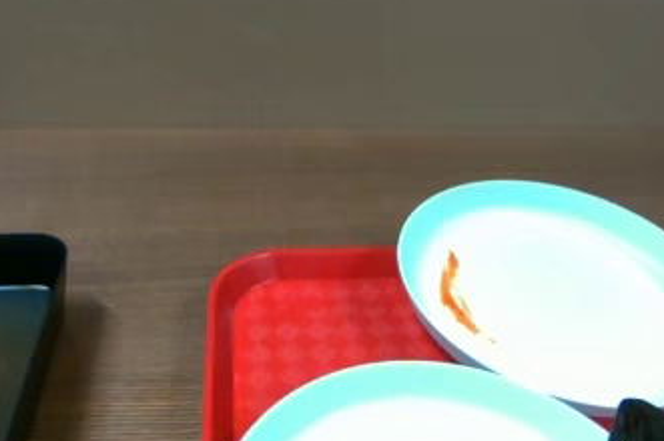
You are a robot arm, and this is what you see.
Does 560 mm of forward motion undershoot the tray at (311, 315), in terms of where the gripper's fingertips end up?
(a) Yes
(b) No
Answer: (b) No
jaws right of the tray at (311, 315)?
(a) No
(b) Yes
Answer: (a) No
